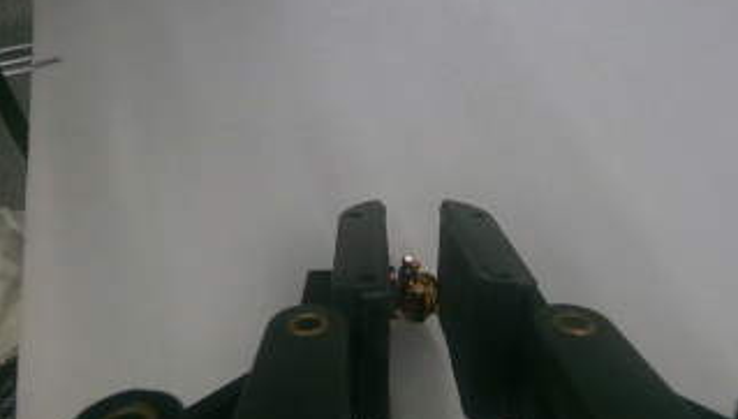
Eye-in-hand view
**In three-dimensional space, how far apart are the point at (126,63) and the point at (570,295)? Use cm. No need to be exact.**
roughly 15 centimetres

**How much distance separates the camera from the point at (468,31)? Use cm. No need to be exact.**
It's about 17 centimetres away.

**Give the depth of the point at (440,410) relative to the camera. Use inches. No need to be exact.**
The depth is 4 inches.

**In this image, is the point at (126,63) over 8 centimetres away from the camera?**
Yep.

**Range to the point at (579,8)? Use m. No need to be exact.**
That's 0.18 metres.

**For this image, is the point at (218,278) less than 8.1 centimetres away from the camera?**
Nope.

